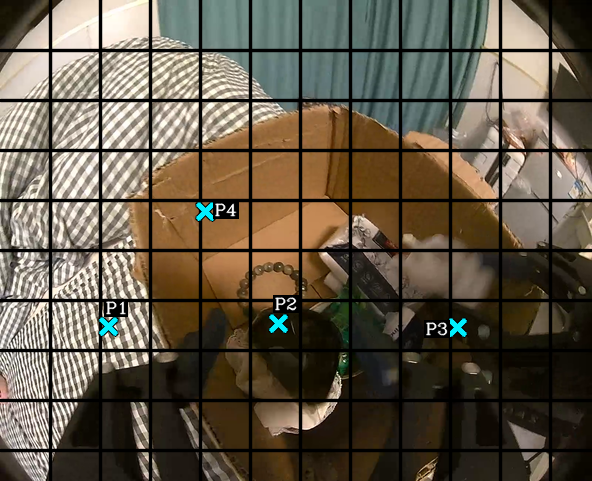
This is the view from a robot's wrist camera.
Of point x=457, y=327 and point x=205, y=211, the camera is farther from point x=205, y=211.
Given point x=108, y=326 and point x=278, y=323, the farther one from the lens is point x=108, y=326.
